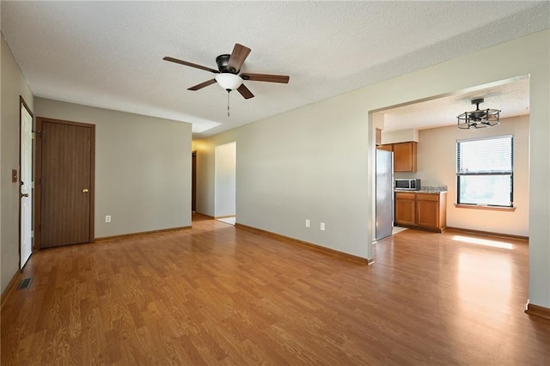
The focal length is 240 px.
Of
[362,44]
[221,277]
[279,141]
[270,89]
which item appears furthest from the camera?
[279,141]

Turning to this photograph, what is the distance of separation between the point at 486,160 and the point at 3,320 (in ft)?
25.4

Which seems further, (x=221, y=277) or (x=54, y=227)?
(x=54, y=227)

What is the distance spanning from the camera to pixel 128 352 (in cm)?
163

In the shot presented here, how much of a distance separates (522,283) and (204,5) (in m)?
4.31

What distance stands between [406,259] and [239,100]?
3.63m

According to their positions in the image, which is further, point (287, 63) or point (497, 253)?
point (497, 253)

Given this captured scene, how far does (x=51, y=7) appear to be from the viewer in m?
1.85

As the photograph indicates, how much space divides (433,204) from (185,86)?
5578mm

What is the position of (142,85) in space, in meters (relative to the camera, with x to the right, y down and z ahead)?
(-1.86, -1.37, 3.35)

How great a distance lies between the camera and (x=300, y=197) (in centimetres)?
443

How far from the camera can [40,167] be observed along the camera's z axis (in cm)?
389

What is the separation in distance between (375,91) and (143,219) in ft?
16.1

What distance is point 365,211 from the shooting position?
3381 mm

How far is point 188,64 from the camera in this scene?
2189mm

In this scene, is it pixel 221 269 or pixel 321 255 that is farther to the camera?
pixel 321 255

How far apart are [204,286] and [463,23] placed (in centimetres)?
351

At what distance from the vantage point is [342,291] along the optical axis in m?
2.56

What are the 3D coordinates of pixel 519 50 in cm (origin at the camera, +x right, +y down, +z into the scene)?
(224, -122, 219)

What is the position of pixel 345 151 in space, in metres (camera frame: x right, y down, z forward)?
(1.07, -0.48, 3.64)

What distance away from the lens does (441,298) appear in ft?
7.89

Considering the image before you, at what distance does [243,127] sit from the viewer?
5.83 metres

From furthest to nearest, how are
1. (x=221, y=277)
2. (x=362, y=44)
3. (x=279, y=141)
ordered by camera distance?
(x=279, y=141)
(x=221, y=277)
(x=362, y=44)
